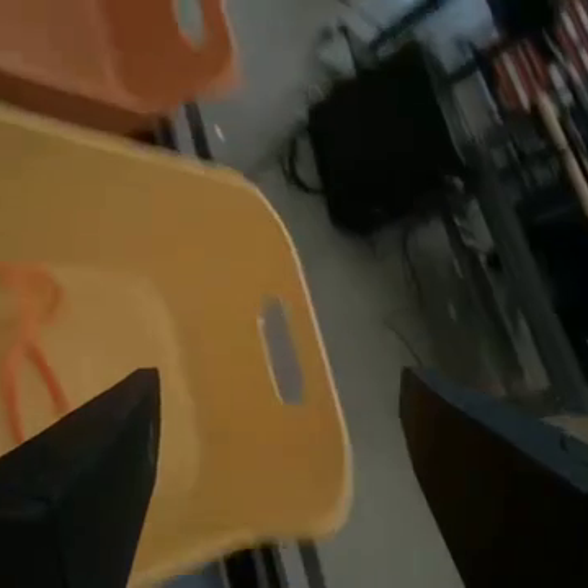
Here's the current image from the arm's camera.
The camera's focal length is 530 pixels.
[INFO] the yellow bin near x=247, y=245 forward offset from the fingertips along the tool axis: 5.5 inches
[INFO] the yellow bin near x=247, y=245 left-right offset from the jaws: 0.2 inches left
